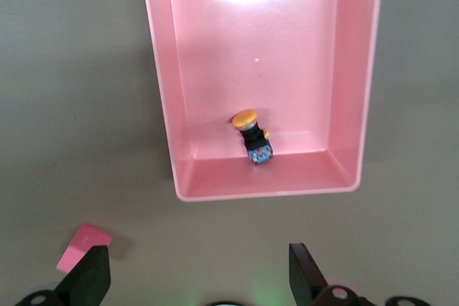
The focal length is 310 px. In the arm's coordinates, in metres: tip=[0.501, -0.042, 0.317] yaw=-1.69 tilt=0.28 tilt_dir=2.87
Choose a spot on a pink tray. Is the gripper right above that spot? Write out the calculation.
Pink tray: pixel (262, 29)
Going straight down, the gripper lands at: (218, 97)
Error right in the picture ~ 0.061 m
Error up in the picture ~ 0.096 m
Picture right, in the arm's axes = (cos(yaw), sin(yaw)) = (cos(-1.69), sin(-1.69)) = (-0.119, -0.993)
Picture up, in the arm's axes = (-sin(yaw), cos(yaw)) = (0.993, -0.119)
Move = error right * picture right + error up * picture up = 0.061 * (-0.119, -0.993) + 0.096 * (0.993, -0.119) = (0.088, -0.072) m
New position = tip + move = (0.501, -0.042) + (0.088, -0.072) = (0.589, -0.114) m
Distance to move = sqrt(0.088**2 + (-0.072)**2) = 0.114 m
Lined up (within 0.02 m)? 0.114 >= 0.02, so no
